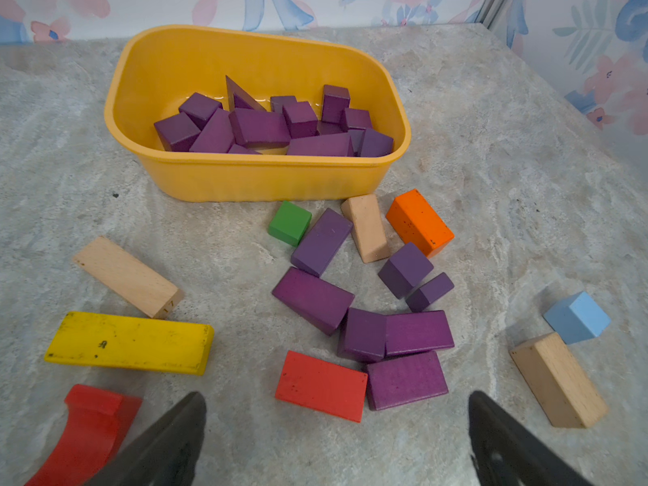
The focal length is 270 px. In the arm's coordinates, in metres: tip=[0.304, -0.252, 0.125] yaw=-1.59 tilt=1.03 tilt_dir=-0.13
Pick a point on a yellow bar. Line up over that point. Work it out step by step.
Yellow bar: at (129, 342)
Where the gripper would land: (310, 412)
Error right in the picture ≈ -0.121 m
Error up in the picture ≈ 0.036 m
Picture right, in the arm's axes = (cos(yaw), sin(yaw)) = (cos(-1.59), sin(-1.59)) = (-0.019, -1.000)
Picture up, in the arm's axes = (-sin(yaw), cos(yaw)) = (1.000, -0.019)
Move = error right · picture right + error up · picture up = -0.121 · (-0.019, -1.000) + 0.036 · (1.000, -0.019) = (0.038, 0.120) m
Target = tip + move = (0.304, -0.252) + (0.038, 0.120) = (0.342, -0.132) m
Length of the move = √(0.038² + 0.120²) = 0.126 m
Already lined up (within 0.02 m)? 0.126 ≥ 0.02, so no
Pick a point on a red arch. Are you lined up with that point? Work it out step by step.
Red arch: at (89, 424)
Where the gripper would land: (310, 412)
Error right in the picture ≈ -0.125 m
Error up in the picture ≈ -0.007 m
Picture right, in the arm's axes = (cos(yaw), sin(yaw)) = (cos(-1.59), sin(-1.59)) = (-0.019, -1.000)
Picture up, in the arm's axes = (-sin(yaw), cos(yaw)) = (1.000, -0.019)
Move = error right · picture right + error up · picture up = -0.125 · (-0.019, -1.000) + (-0.007) · (1.000, -0.019) = (-0.005, 0.125) m
Target = tip + move = (0.304, -0.252) + (-0.005, 0.125) = (0.299, -0.127) m
Length of the move = √((-0.005)² + 0.125²) = 0.125 m
Lined up (within 0.02 m)? 0.125 ≥ 0.02, so no
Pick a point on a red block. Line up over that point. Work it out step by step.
Red block: at (320, 385)
Where the gripper would land: (310, 412)
Error right in the picture ≈ 0.005 m
Error up in the picture ≈ 0.015 m
Picture right, in the arm's axes = (cos(yaw), sin(yaw)) = (cos(-1.59), sin(-1.59)) = (-0.019, -1.000)
Picture up, in the arm's axes = (-sin(yaw), cos(yaw)) = (1.000, -0.019)
Move = error right · picture right + error up · picture up = 0.005 · (-0.019, -1.000) + 0.015 · (1.000, -0.019) = (0.015, -0.005) m
Target = tip + move = (0.304, -0.252) + (0.015, -0.005) = (0.319, -0.257) m
Length of the move = √(0.015² + (-0.005)²) = 0.016 m
Already lined up (within 0.02 m)? 0.016 < 0.02, so yes
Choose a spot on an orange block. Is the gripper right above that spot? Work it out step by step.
Orange block: at (419, 223)
Where the gripper would land: (310, 412)
Error right in the picture ≈ 0.090 m
Error up in the picture ≈ 0.142 m
Picture right, in the arm's axes = (cos(yaw), sin(yaw)) = (cos(-1.59), sin(-1.59)) = (-0.019, -1.000)
Picture up, in the arm's axes = (-sin(yaw), cos(yaw)) = (1.000, -0.019)
Move = error right · picture right + error up · picture up = 0.090 · (-0.019, -1.000) + 0.142 · (1.000, -0.019) = (0.140, -0.093) m
Target = tip + move = (0.304, -0.252) + (0.140, -0.093) = (0.444, -0.345) m
Length of the move = √(0.140² + (-0.093)²) = 0.168 m
Lined up (within 0.02 m)? 0.168 ≥ 0.02, so no
